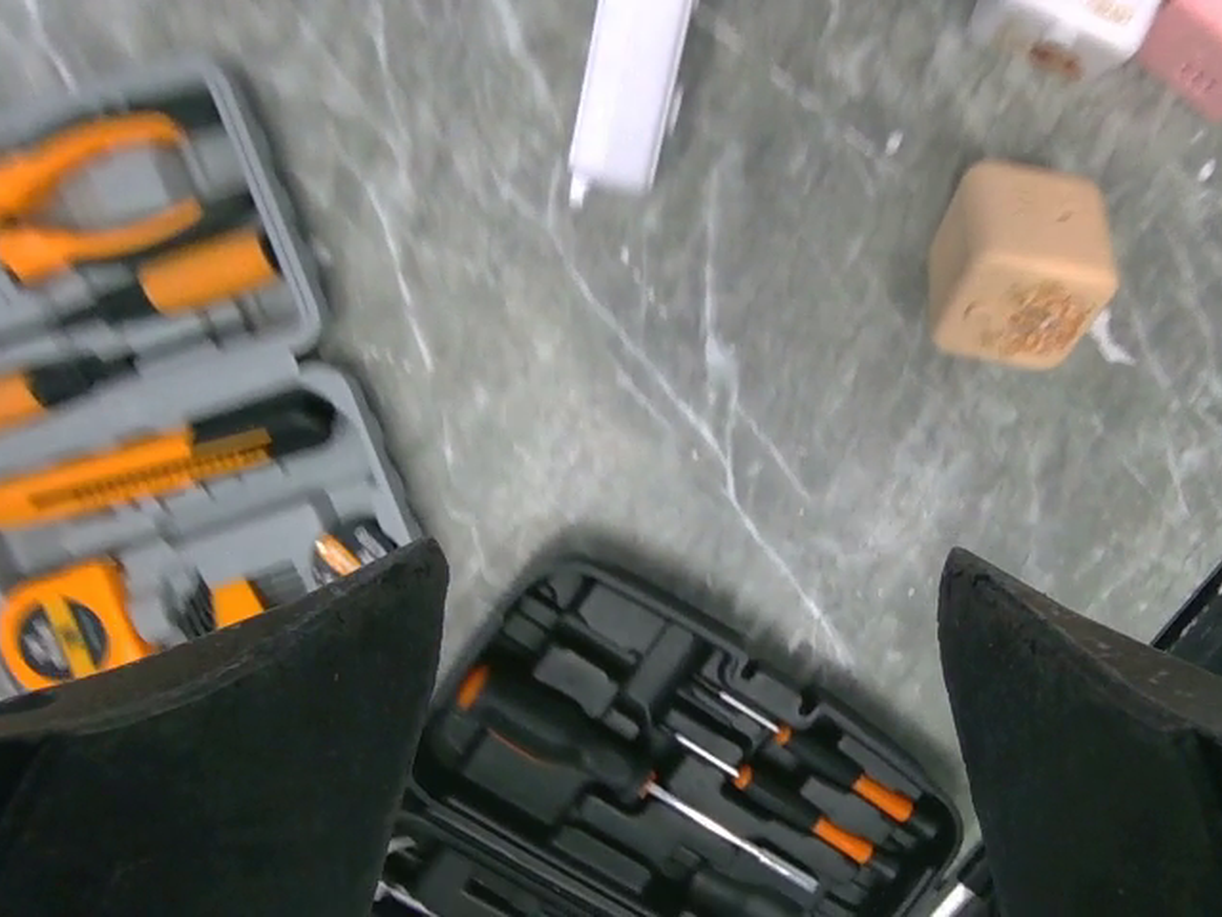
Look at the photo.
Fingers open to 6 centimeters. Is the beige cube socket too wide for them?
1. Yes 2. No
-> 1
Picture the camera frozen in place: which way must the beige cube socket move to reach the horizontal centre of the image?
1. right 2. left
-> 2
